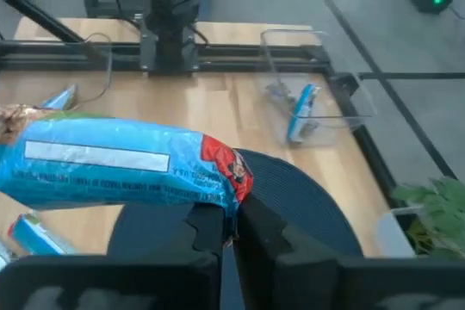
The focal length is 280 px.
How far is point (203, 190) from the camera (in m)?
0.088
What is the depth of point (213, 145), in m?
0.094
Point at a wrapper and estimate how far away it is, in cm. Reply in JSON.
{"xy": [65, 159], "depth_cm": 8.9}
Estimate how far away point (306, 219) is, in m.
0.453
